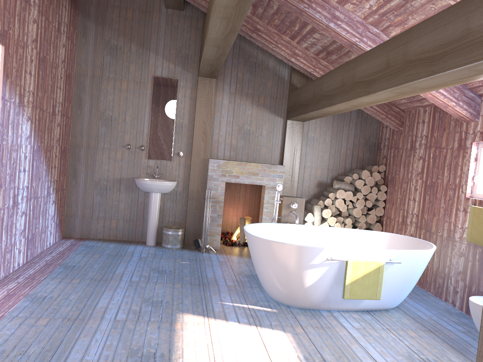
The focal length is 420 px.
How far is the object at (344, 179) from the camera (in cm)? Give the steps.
Opposite edges: (337, 176), (351, 180)
Real span ≈ 22.1 cm
Span in pixels = √((351 − 337)² + (180 − 176)²) = 15 px
Distance from the camera = focal length × real span ÷ span in pixels = 420 × 22.1 ÷ 15 = 618.8 cm
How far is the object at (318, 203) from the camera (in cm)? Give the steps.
Opposite edges: (311, 200), (324, 205)
Real span ≈ 21.3 cm
Span in pixels = √((324 − 311)² + (205 − 200)²) = 14 px
Distance from the camera = focal length × real span ÷ span in pixels = 420 × 21.3 ÷ 14 = 639.0 cm
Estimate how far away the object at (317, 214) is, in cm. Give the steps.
Opposite edges: (316, 205), (317, 225)
Real span ≈ 29.9 cm
Span in pixels = √((317 − 316)² + (225 − 205)²) = 20 px
Distance from the camera = focal length × real span ÷ span in pixels = 420 × 29.9 ÷ 20 = 627.9 cm
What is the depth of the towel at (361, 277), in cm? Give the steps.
Opposite edges: (344, 279), (383, 279)
Real span ≈ 34.5 cm
Span in pixels = 383 − 344 = 39 px
Distance from the camera = focal length × real span ÷ span in pixels = 420 × 34.5 ÷ 39 = 371.5 cm
